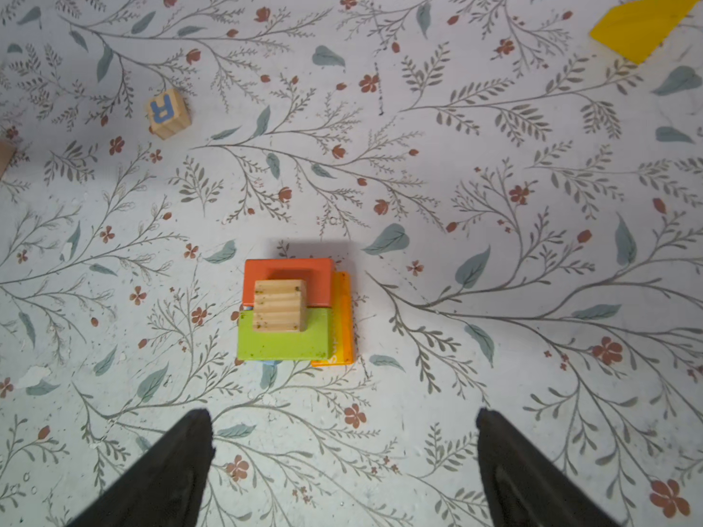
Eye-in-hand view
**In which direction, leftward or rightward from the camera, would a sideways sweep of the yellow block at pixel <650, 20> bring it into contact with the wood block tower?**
leftward

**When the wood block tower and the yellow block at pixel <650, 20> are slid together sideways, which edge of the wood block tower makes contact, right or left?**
right

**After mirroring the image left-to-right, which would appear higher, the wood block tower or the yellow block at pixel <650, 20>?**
the yellow block

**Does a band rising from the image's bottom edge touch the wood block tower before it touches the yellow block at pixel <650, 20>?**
yes

